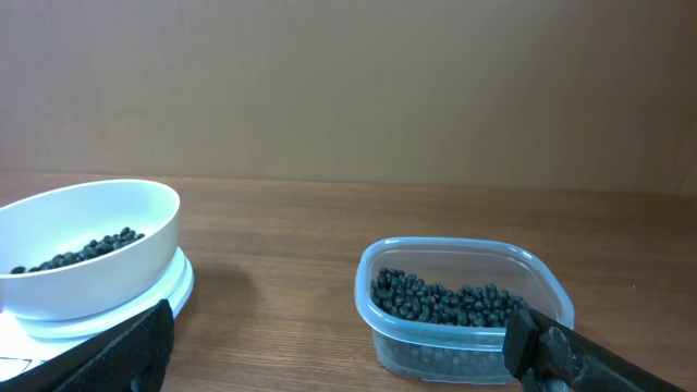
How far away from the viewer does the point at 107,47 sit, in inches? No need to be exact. 22 in
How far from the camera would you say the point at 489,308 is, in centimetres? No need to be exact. 30 cm
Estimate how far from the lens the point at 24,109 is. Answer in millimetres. 625 mm
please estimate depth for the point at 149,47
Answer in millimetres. 560 mm
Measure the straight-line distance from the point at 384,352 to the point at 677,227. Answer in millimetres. 503 mm
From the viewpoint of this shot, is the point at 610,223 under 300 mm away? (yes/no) No
